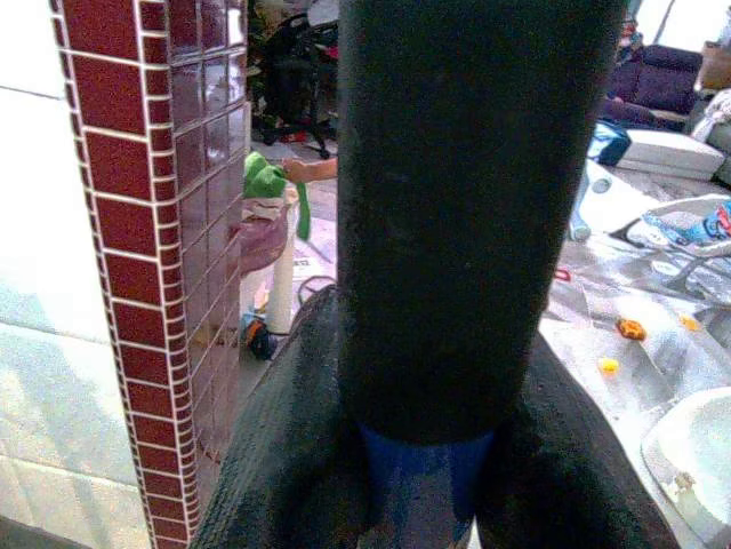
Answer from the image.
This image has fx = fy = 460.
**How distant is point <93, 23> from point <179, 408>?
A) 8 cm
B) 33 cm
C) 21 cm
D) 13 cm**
B

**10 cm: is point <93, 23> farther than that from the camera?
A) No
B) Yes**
B

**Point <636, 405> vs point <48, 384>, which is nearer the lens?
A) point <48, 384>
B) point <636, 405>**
A

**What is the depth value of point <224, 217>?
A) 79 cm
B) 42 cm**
B

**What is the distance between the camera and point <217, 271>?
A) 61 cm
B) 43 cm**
B

